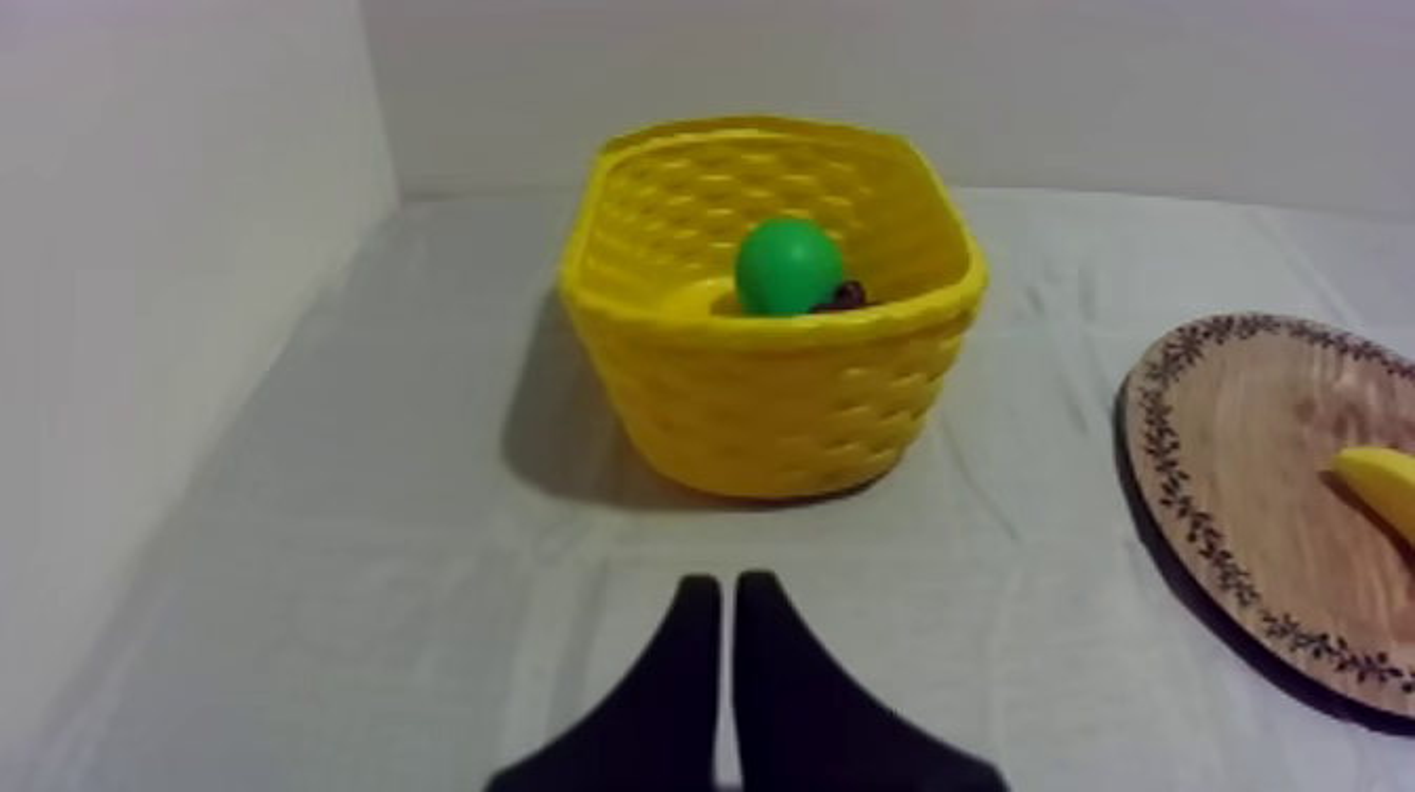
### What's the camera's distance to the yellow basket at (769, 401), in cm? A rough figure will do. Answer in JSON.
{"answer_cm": 32}

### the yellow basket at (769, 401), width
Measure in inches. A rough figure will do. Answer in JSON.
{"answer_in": 7}

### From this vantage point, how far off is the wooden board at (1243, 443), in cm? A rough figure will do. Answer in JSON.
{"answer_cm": 38}

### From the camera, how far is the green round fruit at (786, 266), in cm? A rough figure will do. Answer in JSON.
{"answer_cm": 43}

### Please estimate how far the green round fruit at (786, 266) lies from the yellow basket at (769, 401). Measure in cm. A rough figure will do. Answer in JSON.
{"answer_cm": 14}

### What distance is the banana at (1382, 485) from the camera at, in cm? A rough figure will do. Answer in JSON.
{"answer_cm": 32}

